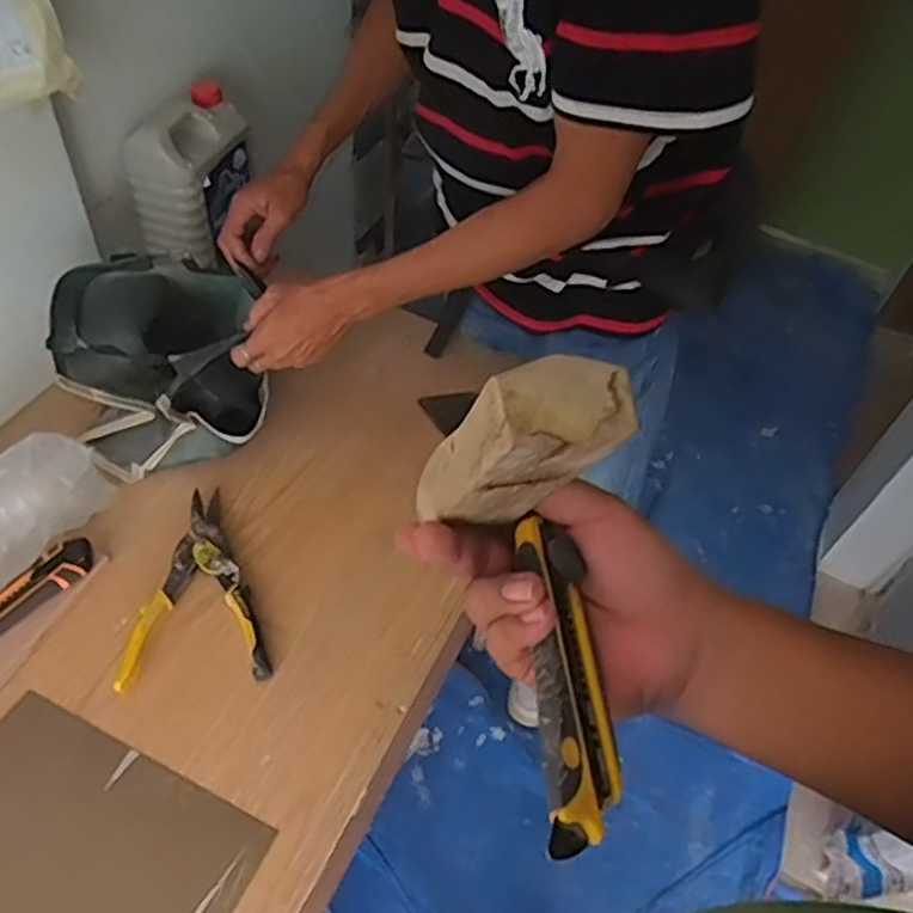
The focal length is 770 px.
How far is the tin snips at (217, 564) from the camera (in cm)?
81.7
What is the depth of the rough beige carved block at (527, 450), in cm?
28.9
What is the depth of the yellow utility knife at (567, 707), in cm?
31.9
